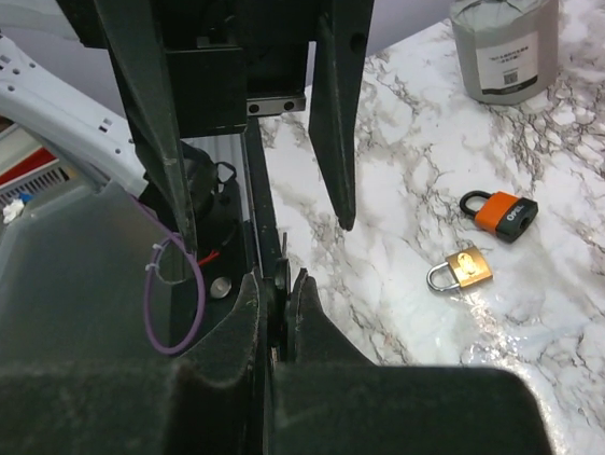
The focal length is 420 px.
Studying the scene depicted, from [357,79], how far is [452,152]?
356 mm

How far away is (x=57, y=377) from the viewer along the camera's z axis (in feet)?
0.110

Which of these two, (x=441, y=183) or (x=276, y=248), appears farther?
(x=276, y=248)

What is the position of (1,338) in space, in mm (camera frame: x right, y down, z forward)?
(-473, 173, 657)

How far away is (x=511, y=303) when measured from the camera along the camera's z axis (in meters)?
0.379

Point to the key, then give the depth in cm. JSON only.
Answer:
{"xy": [281, 279], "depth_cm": 13.8}

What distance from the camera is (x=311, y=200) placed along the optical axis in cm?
55.7

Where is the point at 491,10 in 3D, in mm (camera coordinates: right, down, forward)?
(201, -231, 447)

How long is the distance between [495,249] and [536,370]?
0.120 metres

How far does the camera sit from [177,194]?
173 millimetres

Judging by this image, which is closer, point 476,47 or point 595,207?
point 595,207

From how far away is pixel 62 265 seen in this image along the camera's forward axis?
27.66 inches

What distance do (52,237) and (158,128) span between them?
0.723m

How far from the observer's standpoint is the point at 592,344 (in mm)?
335

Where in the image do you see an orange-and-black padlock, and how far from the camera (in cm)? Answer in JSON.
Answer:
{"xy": [500, 215], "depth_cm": 40.9}

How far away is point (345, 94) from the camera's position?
7.30 inches

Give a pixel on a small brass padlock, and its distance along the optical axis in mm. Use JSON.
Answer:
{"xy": [461, 270], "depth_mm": 405}

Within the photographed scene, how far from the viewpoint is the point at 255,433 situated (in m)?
0.061

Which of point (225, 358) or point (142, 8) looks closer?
point (225, 358)
